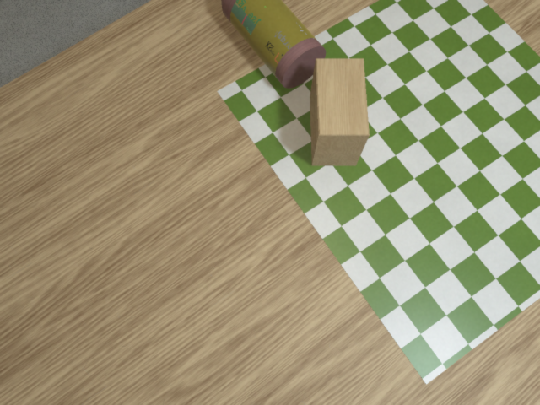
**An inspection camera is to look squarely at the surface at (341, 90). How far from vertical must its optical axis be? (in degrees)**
0

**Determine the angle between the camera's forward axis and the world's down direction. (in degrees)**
18

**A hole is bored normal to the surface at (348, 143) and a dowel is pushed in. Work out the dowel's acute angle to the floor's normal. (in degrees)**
90

